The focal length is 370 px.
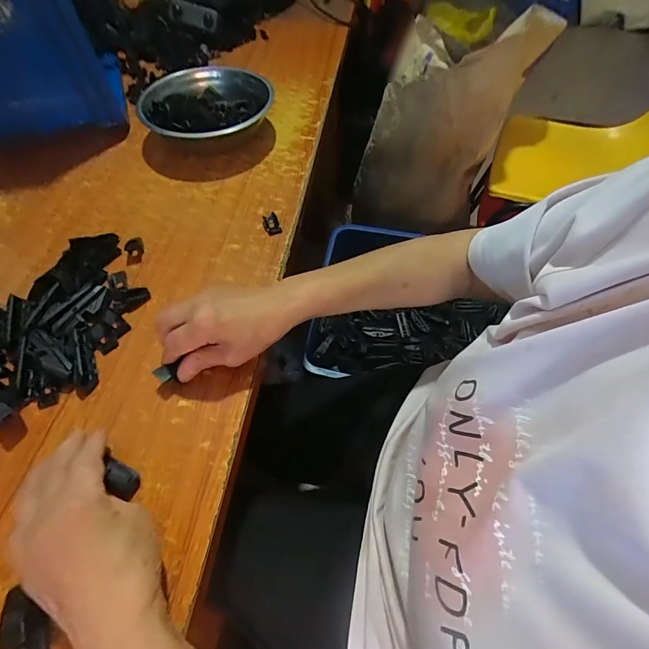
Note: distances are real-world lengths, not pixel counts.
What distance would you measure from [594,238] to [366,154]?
759 mm

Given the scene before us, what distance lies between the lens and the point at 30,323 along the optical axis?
40.2 cm

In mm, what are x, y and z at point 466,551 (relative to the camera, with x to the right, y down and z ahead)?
(87, 139, 227)

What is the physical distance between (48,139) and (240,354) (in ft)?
1.759

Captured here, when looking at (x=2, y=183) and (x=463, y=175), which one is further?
(x=463, y=175)

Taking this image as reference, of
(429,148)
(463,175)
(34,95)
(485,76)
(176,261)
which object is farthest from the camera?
(463,175)

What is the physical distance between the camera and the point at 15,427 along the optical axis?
13.91 inches

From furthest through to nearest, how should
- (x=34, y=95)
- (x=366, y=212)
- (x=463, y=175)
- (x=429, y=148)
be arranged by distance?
(x=366, y=212)
(x=463, y=175)
(x=429, y=148)
(x=34, y=95)

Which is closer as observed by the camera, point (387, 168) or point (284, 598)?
point (284, 598)

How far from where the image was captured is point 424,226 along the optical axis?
1184mm

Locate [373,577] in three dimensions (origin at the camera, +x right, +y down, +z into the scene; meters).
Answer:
(0.047, 0.243, 0.357)

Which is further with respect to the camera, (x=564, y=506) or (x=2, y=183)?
(x=2, y=183)

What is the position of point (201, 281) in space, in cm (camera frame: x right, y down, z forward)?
(-14.7, -5.1, 44.6)

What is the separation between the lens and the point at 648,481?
15.2cm

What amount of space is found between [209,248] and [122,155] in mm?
261

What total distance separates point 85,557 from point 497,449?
0.894ft

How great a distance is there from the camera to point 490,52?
0.723 meters

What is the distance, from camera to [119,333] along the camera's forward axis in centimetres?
40.9

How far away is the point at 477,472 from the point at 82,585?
25.9 cm

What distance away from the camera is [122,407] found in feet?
1.188

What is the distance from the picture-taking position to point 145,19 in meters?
0.748

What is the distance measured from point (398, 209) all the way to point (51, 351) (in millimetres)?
959

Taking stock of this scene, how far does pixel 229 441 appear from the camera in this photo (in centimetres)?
34.3
